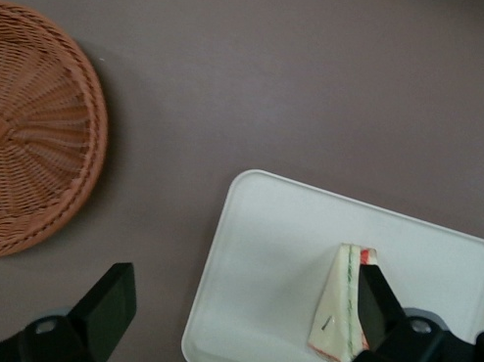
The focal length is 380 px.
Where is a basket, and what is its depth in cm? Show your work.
Pixel: (34, 117)
Edges: (34, 12), (34, 244)
Span in the image = 244 - 12 = 232 px
Actual span ≈ 26.0 cm
Depth = focal length × actual span / span in the image = 380 × 26.0 / 232 = 42.6 cm
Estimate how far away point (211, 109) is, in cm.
49.1
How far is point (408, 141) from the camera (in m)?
0.504
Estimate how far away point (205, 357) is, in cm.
48.5
